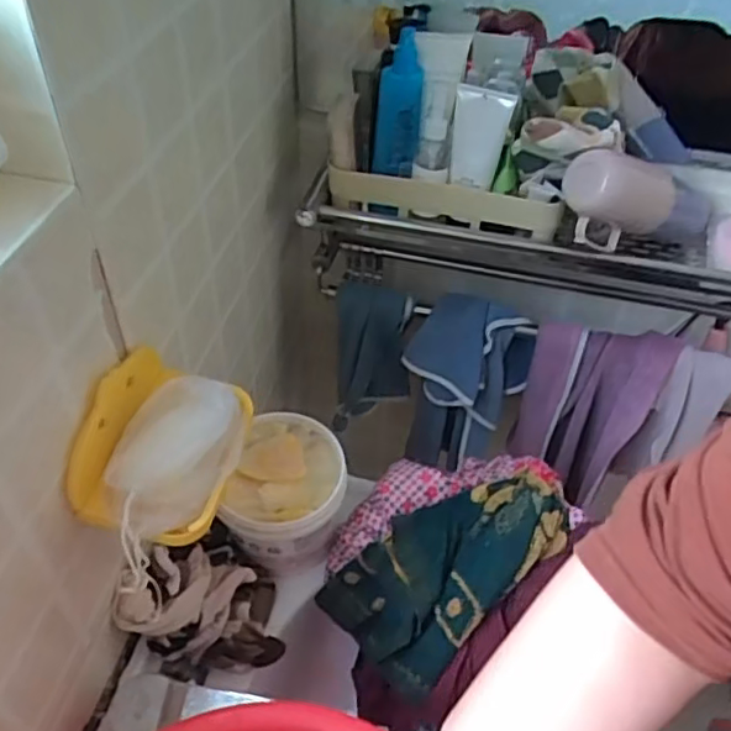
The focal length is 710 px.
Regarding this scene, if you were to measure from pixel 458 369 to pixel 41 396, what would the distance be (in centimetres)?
51.1

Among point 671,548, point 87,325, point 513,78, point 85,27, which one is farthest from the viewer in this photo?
point 513,78

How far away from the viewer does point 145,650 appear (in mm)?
620

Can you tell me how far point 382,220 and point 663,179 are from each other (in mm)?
282

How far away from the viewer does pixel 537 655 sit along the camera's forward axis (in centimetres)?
36.1

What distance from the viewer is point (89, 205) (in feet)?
1.464

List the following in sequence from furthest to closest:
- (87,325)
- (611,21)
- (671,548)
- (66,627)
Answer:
(611,21), (66,627), (87,325), (671,548)

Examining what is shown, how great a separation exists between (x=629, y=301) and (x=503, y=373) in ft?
0.559

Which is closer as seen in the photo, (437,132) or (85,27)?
(85,27)

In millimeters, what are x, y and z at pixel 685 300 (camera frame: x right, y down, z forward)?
(373, -75, 824)

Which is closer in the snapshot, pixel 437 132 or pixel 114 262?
pixel 114 262

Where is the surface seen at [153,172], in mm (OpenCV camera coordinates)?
(-147, -134, 492)

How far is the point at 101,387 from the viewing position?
486mm

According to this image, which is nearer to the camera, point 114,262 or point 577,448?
point 114,262

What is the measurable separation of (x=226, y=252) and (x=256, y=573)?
309 millimetres

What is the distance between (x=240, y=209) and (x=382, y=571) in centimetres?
37.8

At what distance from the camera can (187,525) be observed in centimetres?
48.7

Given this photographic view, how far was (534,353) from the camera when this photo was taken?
842 mm

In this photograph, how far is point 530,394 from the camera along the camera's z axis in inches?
34.68

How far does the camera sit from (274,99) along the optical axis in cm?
75.0

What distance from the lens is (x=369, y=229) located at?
762 mm

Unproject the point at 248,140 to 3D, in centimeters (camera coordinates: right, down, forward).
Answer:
(-11.5, -22.3, 69.9)

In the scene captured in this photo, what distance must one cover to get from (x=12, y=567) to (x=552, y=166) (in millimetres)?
576
